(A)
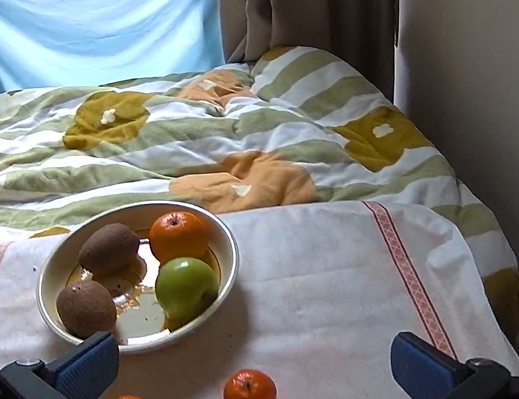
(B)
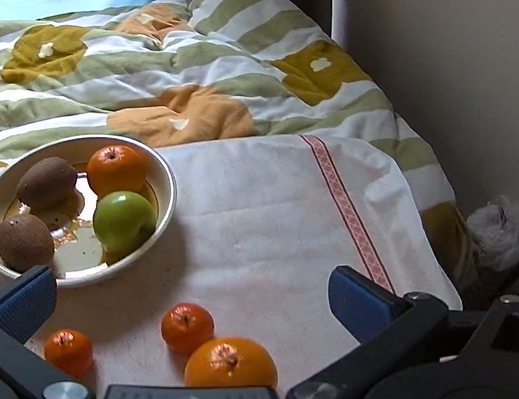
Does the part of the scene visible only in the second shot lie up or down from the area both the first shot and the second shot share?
down
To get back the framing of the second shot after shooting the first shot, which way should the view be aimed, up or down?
down
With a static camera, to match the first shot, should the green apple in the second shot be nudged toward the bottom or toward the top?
toward the bottom
